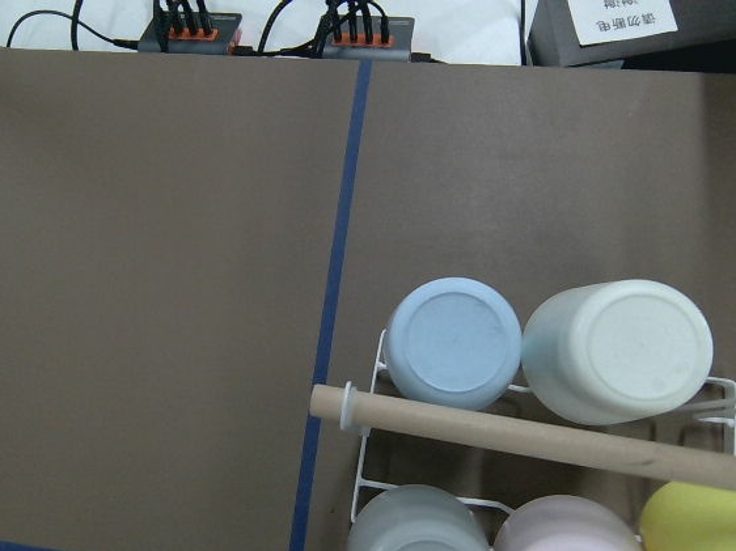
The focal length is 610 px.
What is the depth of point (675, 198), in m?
0.427
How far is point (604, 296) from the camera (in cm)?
25.6
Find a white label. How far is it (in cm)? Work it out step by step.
Position in the image: (601, 20)
Opposite edges: (574, 22), (675, 22)
Apparent size = 675 - 574 = 101 px
Actual size ≈ 8.1 cm
Depth = focal length · actual size / apparent size = 610 · 8.1 / 101 = 48.9 cm
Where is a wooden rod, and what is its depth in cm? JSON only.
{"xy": [575, 445], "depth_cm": 23.3}
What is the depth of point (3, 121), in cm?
50.8
